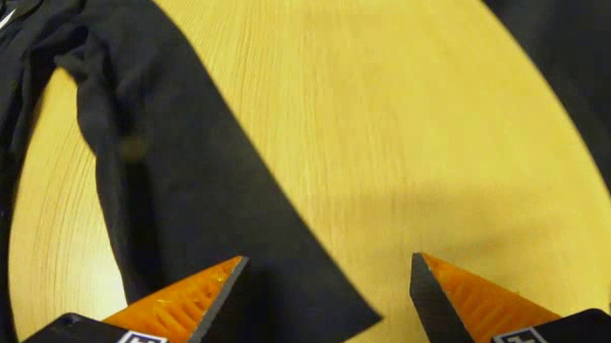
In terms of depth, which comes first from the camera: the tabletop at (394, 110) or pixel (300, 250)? pixel (300, 250)
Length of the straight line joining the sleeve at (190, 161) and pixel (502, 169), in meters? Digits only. 0.229
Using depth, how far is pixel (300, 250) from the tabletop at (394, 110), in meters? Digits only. 0.147
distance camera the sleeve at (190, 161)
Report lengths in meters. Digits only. 0.208
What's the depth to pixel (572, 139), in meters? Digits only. 0.258
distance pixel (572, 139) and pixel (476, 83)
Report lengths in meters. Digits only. 0.124
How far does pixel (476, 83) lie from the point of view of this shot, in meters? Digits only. 0.289
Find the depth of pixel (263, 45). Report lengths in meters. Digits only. 0.291
